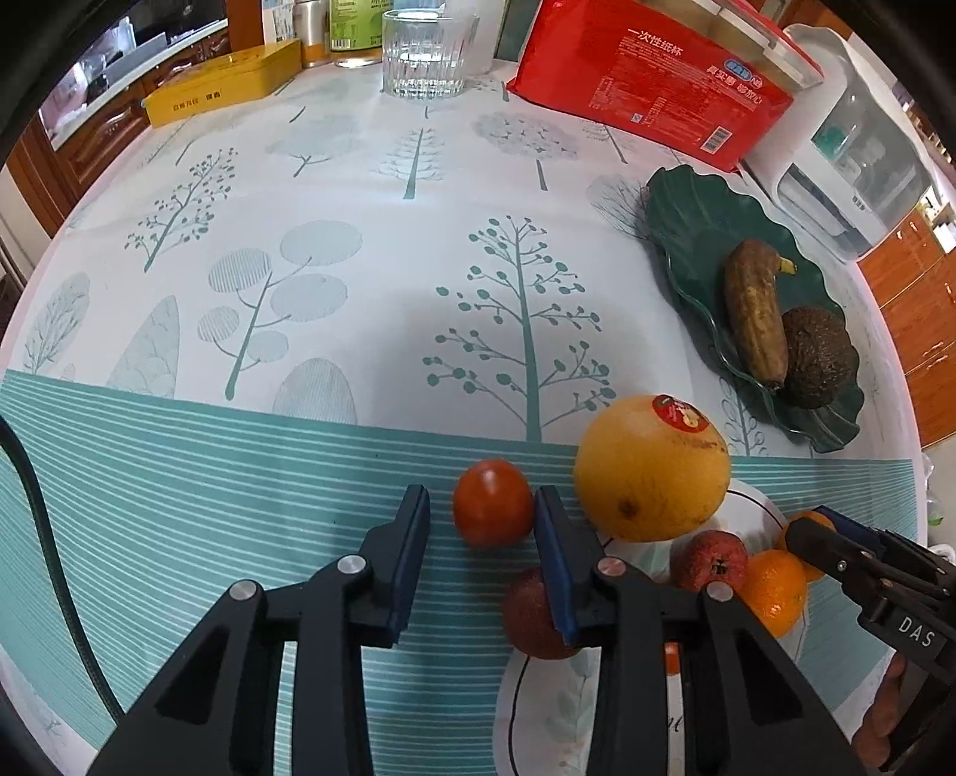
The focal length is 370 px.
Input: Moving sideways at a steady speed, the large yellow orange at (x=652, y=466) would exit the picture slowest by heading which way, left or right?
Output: Left
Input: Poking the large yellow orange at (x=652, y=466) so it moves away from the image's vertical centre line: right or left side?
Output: Left
